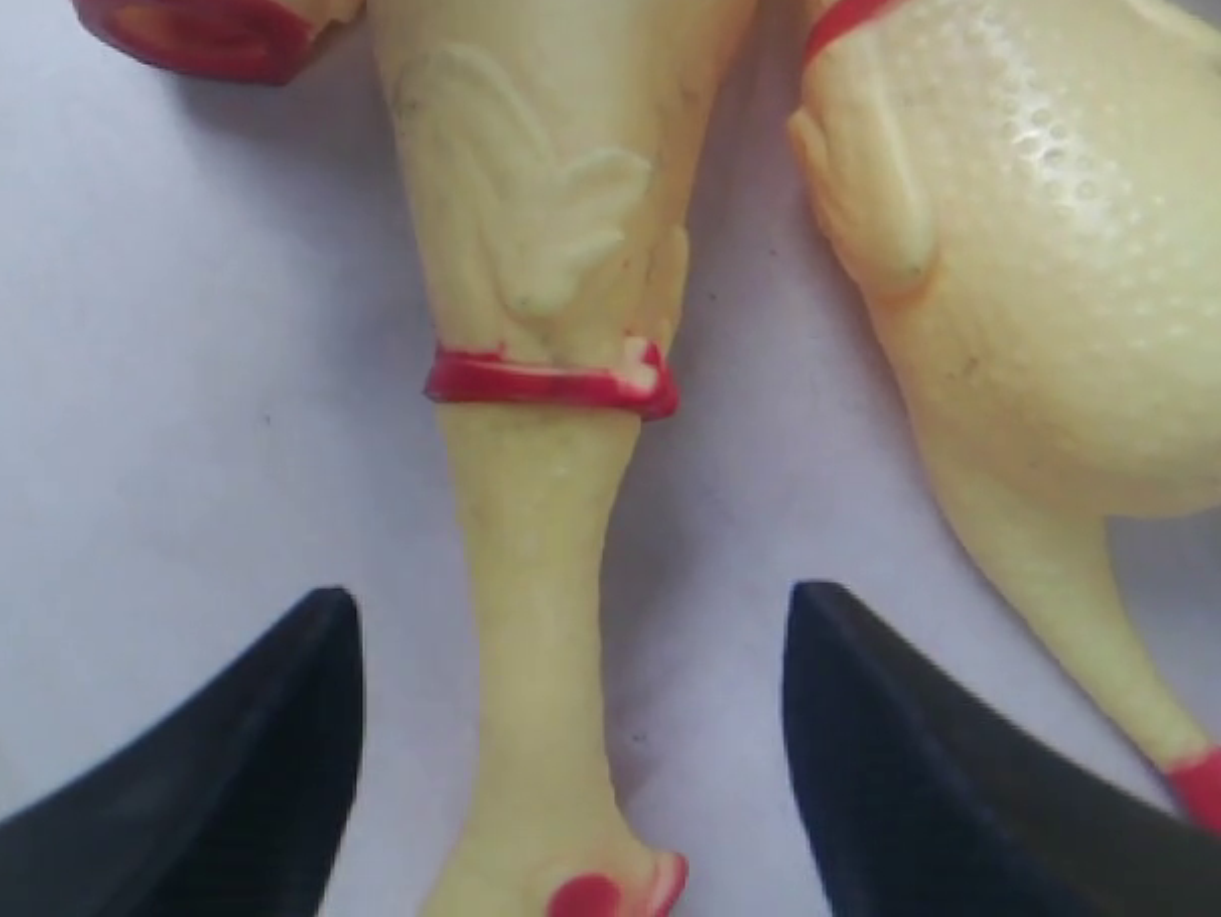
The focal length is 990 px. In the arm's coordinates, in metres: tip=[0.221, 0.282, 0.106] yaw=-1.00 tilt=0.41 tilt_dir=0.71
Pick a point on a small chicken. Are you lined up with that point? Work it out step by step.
Small chicken: at (1008, 119)
Where the gripper would land: (586, 578)
Error right in the image ≈ 0.075 m
Error up in the image ≈ 0.086 m
Image right, in the arm's axes = (cos(yaw), sin(yaw)) = (cos(-1.00), sin(-1.00)) = (0.540, -0.841)
Image up, in the arm's axes = (-sin(yaw), cos(yaw)) = (0.841, 0.540)
Move = error right × image right + error up × image up = 0.075 × (0.540, -0.841) + 0.086 × (0.841, 0.540) = (0.113, -0.017) m
Goal = tip + move = (0.221, 0.282) + (0.113, -0.017) = (0.334, 0.265) m
Distance to move = √(0.113² + (-0.017)²) = 0.114 m
Lined up (within 0.02 m)? 0.114 ≥ 0.02, so no
